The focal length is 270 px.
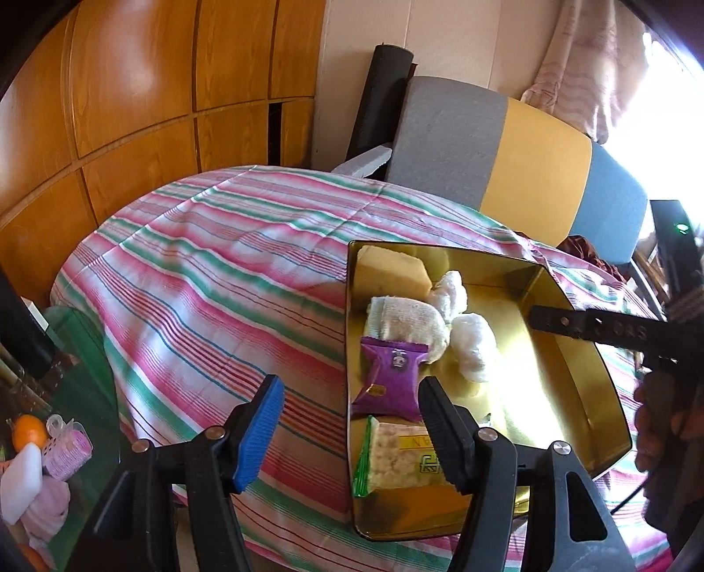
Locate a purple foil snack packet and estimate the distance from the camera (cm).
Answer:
[390,381], 19.4 cm

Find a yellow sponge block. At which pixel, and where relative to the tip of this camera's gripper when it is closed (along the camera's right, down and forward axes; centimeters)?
[392,269], offset (4.1, -7.3, 13.1)

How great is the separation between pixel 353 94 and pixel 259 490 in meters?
1.442

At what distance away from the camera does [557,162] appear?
0.653 m

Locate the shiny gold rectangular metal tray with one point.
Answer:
[585, 387]

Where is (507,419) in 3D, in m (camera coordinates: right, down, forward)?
(0.146, 0.104, 0.205)

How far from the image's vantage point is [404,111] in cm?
80.1

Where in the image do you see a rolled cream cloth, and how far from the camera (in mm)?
(407, 324), 226 mm

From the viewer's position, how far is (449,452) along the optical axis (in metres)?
0.073

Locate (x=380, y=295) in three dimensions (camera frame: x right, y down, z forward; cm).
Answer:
(3.0, -1.2, 26.7)

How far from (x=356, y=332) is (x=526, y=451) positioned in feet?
0.655

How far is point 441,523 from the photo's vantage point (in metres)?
0.142

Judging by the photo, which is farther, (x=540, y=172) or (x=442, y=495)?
(x=540, y=172)

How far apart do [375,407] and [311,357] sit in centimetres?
7.7

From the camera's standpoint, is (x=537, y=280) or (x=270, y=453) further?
(x=537, y=280)

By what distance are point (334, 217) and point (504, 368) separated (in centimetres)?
33.4

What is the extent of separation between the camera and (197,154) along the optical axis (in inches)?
25.31

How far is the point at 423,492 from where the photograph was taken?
0.160m

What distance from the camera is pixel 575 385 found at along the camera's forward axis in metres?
0.229

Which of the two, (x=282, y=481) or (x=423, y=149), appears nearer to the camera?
(x=282, y=481)

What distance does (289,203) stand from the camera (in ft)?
1.477
